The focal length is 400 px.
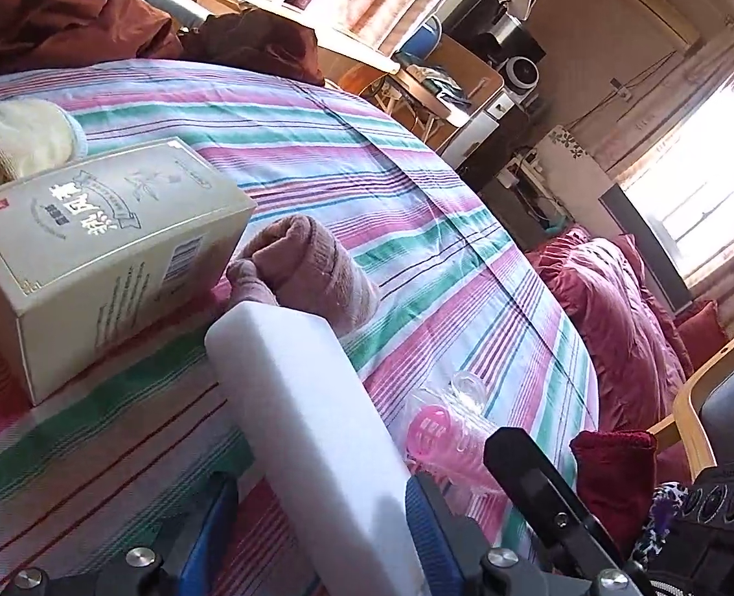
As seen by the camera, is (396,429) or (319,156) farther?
(319,156)

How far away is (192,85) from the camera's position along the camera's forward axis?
29.0 cm

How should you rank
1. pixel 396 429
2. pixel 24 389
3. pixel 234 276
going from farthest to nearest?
pixel 396 429, pixel 234 276, pixel 24 389

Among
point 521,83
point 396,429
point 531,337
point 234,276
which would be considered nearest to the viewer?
point 234,276

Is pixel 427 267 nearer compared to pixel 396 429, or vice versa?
pixel 396 429

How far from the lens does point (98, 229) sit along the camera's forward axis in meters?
0.093

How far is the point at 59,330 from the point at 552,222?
103.16 inches

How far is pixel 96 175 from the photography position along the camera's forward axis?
0.344 feet

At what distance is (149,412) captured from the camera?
0.380ft

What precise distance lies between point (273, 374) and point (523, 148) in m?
2.804

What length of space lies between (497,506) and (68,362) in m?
0.211

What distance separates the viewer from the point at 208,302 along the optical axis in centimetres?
16.2

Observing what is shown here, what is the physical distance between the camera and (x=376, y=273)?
10.13 inches

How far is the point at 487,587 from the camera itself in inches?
2.48

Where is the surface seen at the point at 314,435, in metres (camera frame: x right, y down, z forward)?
(-0.013, 0.035, 0.096)

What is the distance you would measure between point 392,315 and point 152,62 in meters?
0.317

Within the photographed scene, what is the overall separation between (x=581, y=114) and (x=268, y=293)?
115.04 inches

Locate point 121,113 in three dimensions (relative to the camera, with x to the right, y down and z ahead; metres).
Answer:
(-0.157, -0.134, 0.211)

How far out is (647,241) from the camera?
2157 mm

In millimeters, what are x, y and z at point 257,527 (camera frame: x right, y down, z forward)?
(-35, 74, 111)

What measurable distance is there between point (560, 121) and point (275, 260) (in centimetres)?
285.6

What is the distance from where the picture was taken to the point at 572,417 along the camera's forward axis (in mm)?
328

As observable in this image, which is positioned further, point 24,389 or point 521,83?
point 521,83
